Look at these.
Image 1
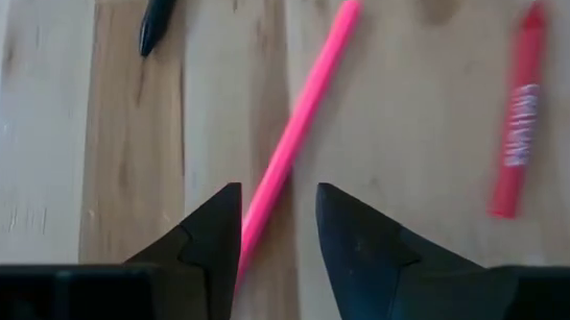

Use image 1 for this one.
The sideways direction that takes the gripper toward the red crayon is right.
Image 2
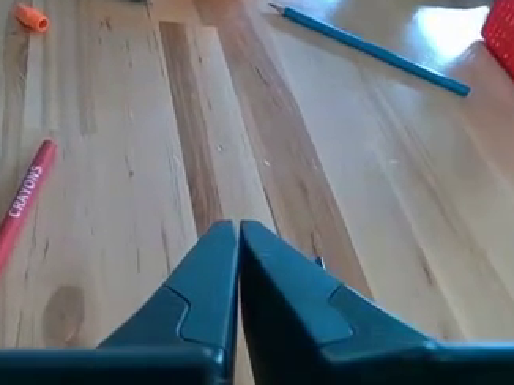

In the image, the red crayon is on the left.
